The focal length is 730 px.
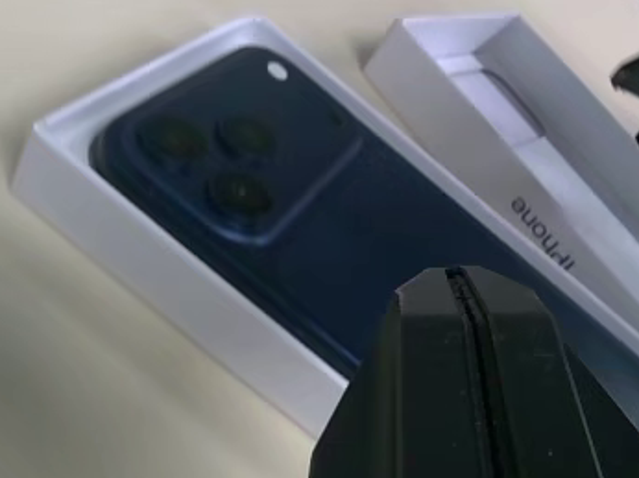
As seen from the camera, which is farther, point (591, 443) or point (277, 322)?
point (277, 322)

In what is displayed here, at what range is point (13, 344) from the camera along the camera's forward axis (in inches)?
5.68

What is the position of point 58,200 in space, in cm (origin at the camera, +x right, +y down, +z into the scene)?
(-5.6, -0.8, 16.1)

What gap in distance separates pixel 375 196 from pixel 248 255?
5.1cm

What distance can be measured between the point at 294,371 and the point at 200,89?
7.7 centimetres

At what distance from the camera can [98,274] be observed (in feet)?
0.53

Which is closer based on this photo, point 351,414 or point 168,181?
point 351,414

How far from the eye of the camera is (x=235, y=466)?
0.491 ft

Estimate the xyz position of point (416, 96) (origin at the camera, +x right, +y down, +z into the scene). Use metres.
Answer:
(0.037, -0.054, 0.272)

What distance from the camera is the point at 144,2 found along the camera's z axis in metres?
0.23

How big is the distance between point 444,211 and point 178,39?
0.10m

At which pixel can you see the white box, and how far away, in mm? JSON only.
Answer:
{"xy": [174, 307], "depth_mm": 161}

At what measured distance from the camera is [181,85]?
18.5 centimetres

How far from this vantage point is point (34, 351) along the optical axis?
0.477 feet

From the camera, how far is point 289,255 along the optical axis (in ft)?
0.55

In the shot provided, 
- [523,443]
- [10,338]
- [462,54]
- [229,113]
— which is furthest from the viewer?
[462,54]

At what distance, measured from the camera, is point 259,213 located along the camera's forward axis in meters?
0.17

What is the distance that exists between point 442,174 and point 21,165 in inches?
4.57
